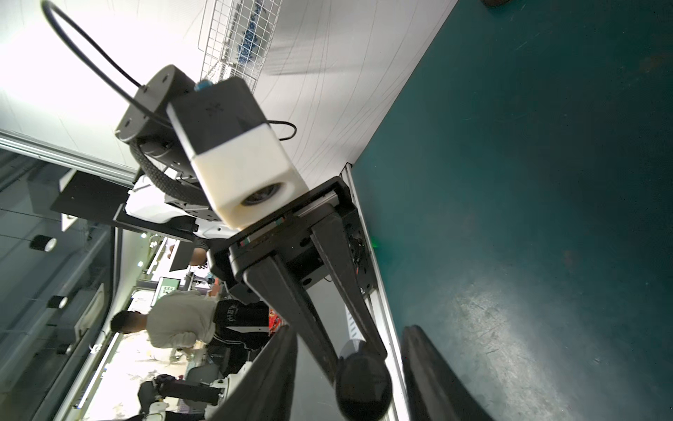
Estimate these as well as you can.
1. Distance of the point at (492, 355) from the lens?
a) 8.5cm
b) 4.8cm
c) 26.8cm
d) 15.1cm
c
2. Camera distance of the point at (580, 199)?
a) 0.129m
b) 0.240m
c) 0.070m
b
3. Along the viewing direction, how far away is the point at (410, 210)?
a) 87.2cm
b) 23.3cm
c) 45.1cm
c
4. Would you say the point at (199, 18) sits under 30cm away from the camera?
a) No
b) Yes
a
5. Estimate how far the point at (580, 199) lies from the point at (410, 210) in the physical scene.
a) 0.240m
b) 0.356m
a
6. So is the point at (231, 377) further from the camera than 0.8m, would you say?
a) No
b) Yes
b
